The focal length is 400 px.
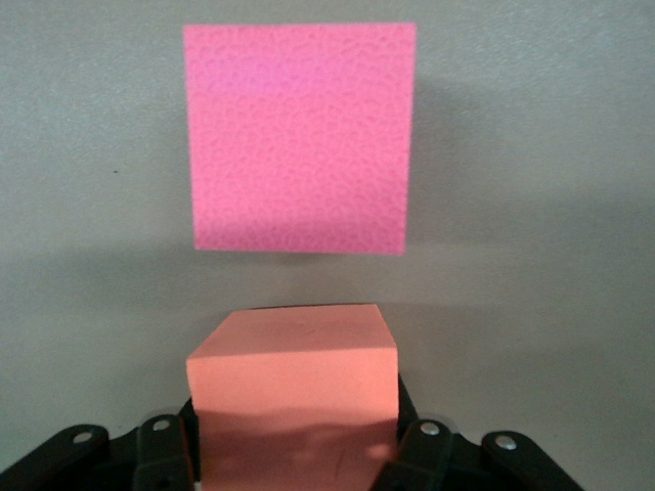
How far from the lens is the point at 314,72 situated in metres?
0.099

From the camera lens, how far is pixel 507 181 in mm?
157

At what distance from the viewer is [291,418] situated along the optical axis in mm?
119

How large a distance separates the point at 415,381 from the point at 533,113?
0.400ft

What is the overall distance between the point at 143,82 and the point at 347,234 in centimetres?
11.3

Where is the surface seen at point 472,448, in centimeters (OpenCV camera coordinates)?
(4.0, 5.6, 11.2)

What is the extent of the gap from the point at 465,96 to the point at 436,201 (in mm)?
41

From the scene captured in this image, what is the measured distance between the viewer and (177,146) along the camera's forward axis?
163mm

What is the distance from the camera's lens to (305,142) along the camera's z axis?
0.337ft

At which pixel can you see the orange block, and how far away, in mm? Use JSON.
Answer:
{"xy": [294, 395], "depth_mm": 118}

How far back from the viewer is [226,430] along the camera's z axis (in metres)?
0.120

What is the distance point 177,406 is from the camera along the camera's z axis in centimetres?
19.0

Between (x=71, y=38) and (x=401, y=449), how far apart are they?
189mm

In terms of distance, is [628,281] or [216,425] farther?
[628,281]

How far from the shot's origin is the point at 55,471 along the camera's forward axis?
0.300 feet

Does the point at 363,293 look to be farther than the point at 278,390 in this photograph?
Yes

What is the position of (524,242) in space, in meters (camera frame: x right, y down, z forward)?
(0.080, -0.003, 0.162)

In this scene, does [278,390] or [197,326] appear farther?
[197,326]
